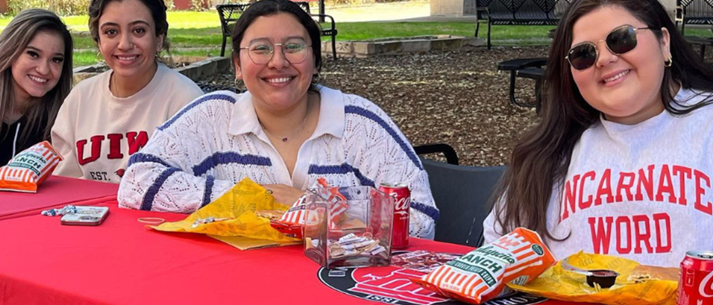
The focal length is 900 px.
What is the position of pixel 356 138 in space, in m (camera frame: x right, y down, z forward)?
(0.00, -0.04, 2.95)

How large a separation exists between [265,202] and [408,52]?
1150cm

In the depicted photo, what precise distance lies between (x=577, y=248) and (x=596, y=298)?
688 mm

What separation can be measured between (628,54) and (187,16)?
77.8 ft

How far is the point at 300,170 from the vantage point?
2.94m

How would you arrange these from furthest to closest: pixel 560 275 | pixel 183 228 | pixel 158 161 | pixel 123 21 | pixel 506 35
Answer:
1. pixel 506 35
2. pixel 123 21
3. pixel 158 161
4. pixel 183 228
5. pixel 560 275

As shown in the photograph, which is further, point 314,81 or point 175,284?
point 314,81

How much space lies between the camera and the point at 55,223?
8.64 feet

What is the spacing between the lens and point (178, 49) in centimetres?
1311

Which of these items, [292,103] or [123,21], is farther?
[123,21]

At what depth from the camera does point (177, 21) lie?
73.2 ft

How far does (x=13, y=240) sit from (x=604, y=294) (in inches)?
61.5

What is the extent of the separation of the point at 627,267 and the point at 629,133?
0.58 metres

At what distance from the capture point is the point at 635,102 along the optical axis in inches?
94.5

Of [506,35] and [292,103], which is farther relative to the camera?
[506,35]

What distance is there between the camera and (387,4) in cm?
3275

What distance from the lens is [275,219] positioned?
7.91 ft

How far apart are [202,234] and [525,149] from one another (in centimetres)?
96

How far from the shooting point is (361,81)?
35.1 feet

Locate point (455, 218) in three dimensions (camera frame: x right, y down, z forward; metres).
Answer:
(0.35, 0.23, 3.22)

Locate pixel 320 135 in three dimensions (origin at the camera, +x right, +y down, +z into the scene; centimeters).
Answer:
(-12, -6, 294)

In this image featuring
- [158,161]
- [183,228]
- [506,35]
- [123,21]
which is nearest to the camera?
[183,228]

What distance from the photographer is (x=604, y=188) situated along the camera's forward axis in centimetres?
244
